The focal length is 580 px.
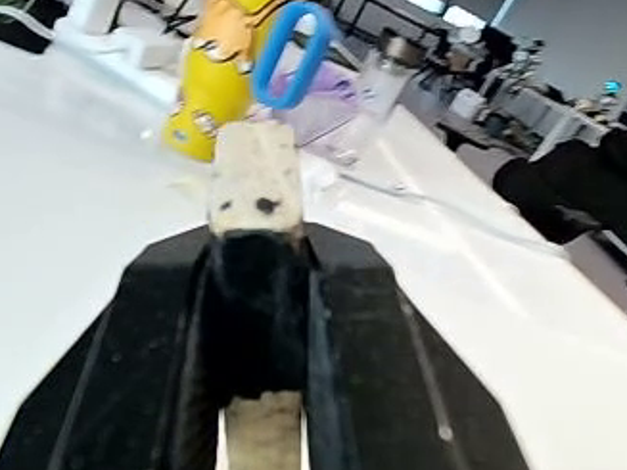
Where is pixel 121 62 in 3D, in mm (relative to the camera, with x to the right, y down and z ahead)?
(-213, -192, 618)

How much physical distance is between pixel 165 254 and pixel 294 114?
0.640 m

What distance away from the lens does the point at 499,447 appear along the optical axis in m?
0.060

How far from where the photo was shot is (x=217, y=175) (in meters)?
0.081

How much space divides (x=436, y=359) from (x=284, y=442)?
3.5 centimetres

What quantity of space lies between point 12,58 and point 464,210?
632 mm

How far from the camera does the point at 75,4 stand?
620 mm

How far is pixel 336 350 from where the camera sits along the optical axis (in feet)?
0.212

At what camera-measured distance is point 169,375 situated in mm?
62

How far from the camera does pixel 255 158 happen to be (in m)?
0.086

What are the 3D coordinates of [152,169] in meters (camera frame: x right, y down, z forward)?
(-0.140, -0.057, 0.491)

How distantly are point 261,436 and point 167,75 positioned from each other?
61.5 centimetres

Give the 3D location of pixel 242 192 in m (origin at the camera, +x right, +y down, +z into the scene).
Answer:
(-0.010, -0.006, 0.080)

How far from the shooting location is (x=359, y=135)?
30.41 inches

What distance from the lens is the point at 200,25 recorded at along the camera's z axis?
52.0cm

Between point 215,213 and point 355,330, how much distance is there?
0.024 metres

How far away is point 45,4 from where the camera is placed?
70.0 centimetres

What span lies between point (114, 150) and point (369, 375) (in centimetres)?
46.4
